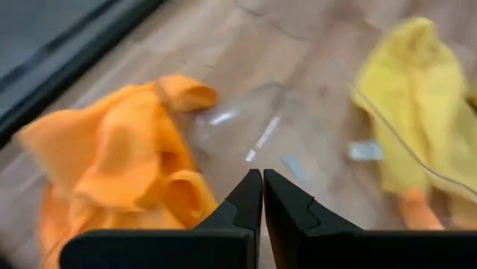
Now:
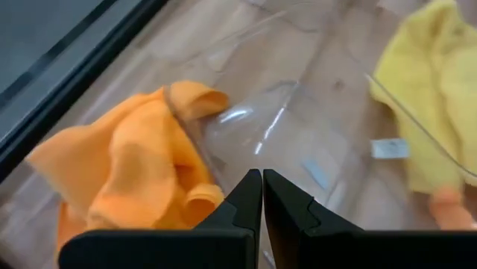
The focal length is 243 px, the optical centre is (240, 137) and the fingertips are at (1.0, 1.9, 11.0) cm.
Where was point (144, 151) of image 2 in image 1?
[132, 136]
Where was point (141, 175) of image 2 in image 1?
[127, 159]
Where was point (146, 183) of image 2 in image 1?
[131, 167]
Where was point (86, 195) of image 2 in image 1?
[72, 175]
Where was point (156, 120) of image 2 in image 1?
[146, 108]
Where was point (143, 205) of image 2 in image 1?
[127, 187]
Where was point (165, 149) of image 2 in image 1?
[153, 136]
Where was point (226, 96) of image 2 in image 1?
[215, 93]
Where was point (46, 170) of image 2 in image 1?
[36, 148]
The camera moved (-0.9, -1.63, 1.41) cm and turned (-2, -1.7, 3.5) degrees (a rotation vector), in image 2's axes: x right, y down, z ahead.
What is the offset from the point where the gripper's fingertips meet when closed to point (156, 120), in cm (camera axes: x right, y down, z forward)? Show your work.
Same point in image 1: (146, 108)
Lens distortion: small
Corrected for the turn = (146, 108) rotated by (2, 1.7, -3.5) degrees = (152, 105)
Shift in y = 105 - 120 = -15 px
Pixels from centre = 105 - 137 = -32 px
Depth = (focal length * move down - pixels from centre * move ahead) / shift = (243 * (-1.63) - (-32) * 1.41) / (-15) = (-396.09 - (-45.12)) / (-15) = -350.97 / (-15) = 23.4 cm
Right of the camera = (x - centre x) * depth / focal length = (156 - 240) * 23.4 / 243 = -8.1 cm
Down from the camera = (y - centre y) * depth / focal length = (120 - 137) * 23.4 / 243 = -1.6 cm
Offset = (right, down, depth) - fingertips = (-8.1, -1.6, 23.4) - (1.0, 1.9, 11.0) = (-9.1, -3.5, 12.4) cm
If I closed now, would that point be between the fingertips? no
